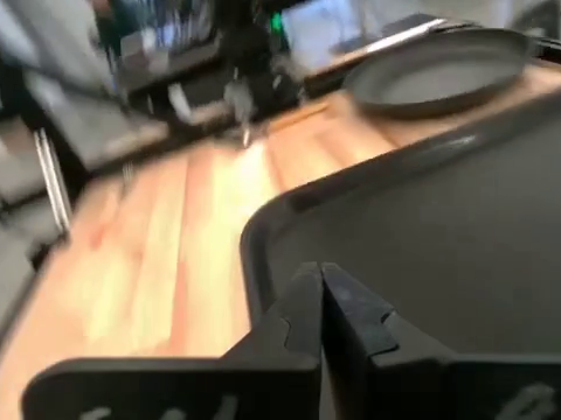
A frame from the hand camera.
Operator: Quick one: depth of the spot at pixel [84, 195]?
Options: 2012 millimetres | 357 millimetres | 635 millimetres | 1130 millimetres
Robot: 635 millimetres
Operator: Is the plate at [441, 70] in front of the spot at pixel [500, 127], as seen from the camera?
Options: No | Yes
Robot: No
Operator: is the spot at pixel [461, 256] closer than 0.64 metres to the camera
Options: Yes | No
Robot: Yes
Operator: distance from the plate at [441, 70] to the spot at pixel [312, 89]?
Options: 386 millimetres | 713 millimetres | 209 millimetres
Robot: 209 millimetres
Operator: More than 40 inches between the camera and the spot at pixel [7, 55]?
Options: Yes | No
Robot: No
